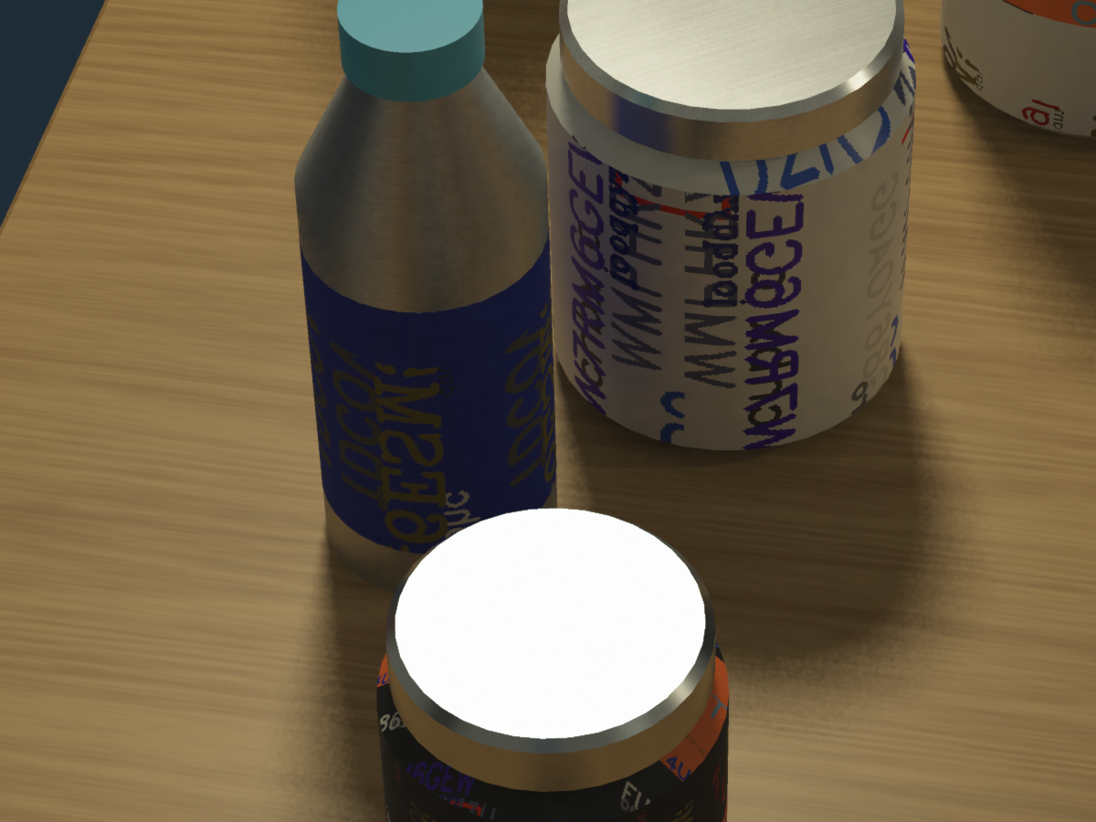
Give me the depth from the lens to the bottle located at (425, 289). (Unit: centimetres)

78.2

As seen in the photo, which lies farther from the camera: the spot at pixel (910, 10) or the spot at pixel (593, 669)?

spot at pixel (910, 10)

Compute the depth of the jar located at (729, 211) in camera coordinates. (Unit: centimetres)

82.0

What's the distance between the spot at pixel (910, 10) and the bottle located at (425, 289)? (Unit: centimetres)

26.2

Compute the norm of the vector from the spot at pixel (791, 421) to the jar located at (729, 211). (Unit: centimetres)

6.9

